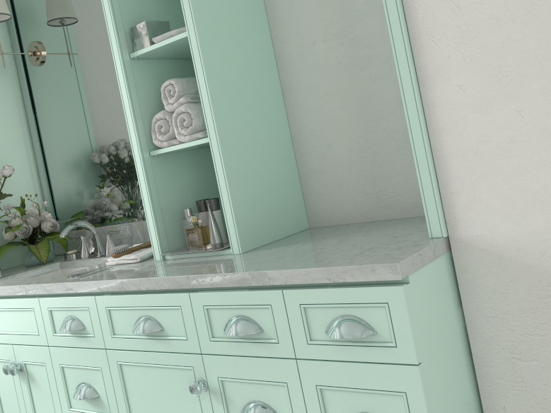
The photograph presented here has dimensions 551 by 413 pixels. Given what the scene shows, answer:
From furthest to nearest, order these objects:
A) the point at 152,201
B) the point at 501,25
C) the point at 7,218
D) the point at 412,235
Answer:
the point at 7,218
the point at 152,201
the point at 412,235
the point at 501,25

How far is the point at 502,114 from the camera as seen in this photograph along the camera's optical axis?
5.49 ft

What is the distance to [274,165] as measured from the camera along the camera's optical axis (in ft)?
8.36

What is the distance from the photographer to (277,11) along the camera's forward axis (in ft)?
8.45

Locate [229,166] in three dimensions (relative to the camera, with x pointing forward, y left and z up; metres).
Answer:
(2.35, 0.17, 0.15)

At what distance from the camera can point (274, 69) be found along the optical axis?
8.57 ft

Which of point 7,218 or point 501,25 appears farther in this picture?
point 7,218

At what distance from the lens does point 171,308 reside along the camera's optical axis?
2.21 metres

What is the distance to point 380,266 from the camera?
5.40 ft

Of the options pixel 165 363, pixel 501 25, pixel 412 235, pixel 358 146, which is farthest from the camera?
pixel 358 146

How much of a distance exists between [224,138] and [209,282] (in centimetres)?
57

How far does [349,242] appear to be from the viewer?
2089mm

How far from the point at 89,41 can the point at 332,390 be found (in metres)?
2.39

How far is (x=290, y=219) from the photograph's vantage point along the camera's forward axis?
8.51ft

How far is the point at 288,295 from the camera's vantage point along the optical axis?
187 centimetres

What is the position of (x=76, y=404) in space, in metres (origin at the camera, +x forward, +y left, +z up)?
(2.71, 0.83, -0.82)

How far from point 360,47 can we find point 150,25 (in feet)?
2.83

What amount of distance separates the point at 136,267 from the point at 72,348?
1.41ft

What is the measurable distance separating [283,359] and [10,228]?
2157 mm

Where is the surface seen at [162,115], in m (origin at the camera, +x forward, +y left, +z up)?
(2.55, 0.46, 0.37)

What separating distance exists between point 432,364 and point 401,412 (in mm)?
152

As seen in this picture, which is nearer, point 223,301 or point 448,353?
point 448,353

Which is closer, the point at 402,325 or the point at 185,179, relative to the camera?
the point at 402,325
